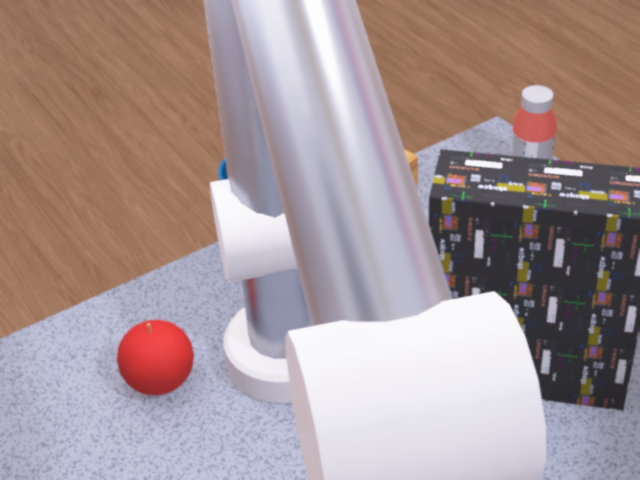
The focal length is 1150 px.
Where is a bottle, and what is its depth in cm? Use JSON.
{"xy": [534, 125], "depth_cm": 113.8}
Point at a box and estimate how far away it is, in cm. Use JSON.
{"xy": [548, 261], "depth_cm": 87.5}
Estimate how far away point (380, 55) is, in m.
3.094
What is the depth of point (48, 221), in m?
2.630
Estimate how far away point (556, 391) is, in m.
0.967
